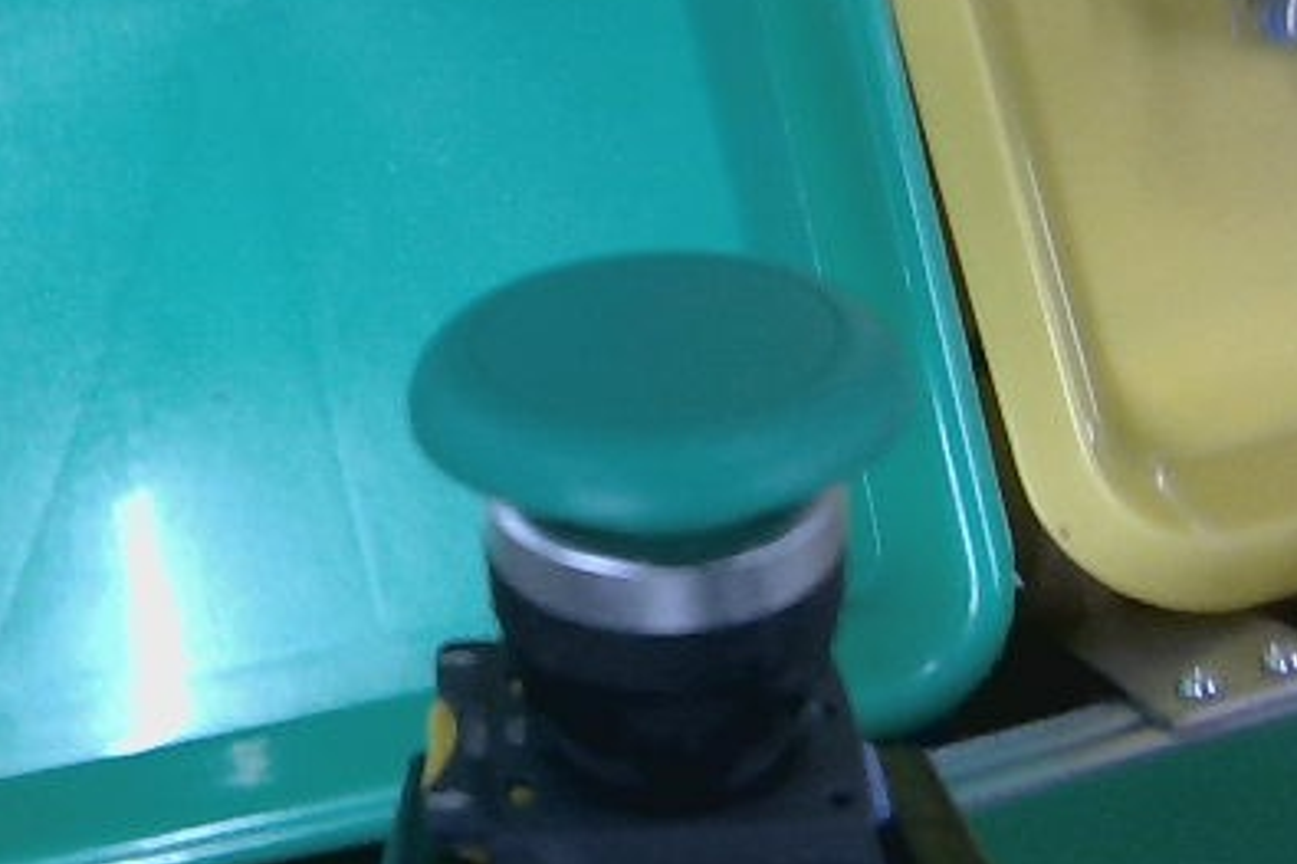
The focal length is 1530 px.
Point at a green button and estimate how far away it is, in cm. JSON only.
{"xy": [648, 392], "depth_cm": 12.0}
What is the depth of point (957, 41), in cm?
28.6
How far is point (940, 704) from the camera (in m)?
0.289
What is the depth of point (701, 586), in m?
0.114
